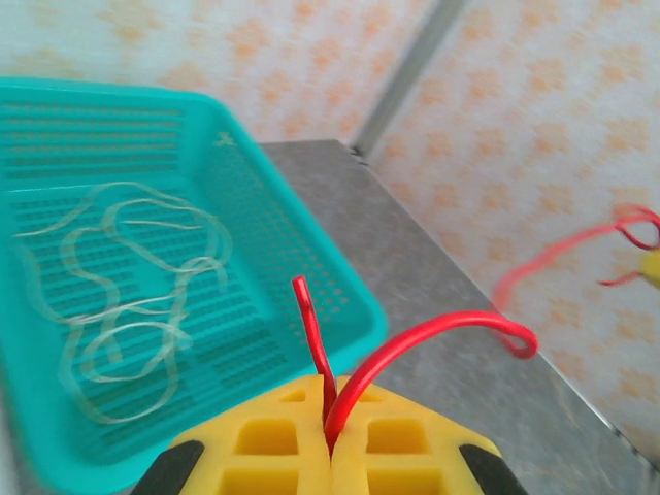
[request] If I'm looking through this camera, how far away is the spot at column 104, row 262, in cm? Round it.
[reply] Approx. 38 cm
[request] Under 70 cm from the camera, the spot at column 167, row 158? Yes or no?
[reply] Yes
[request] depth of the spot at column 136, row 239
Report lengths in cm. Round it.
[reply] Approx. 42 cm
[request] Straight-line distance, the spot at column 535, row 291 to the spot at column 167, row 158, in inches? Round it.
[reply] Approx. 24 in
